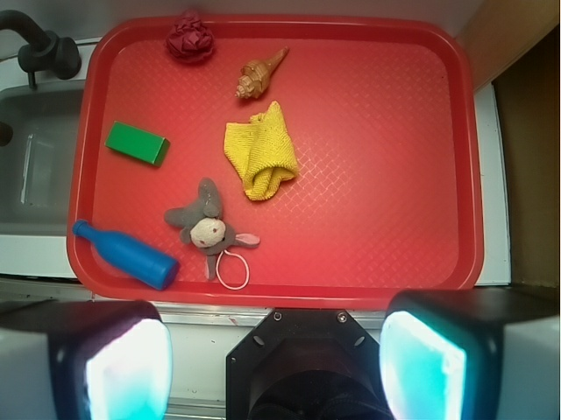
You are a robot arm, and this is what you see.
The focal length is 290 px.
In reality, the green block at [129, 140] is 0.03 m wide.
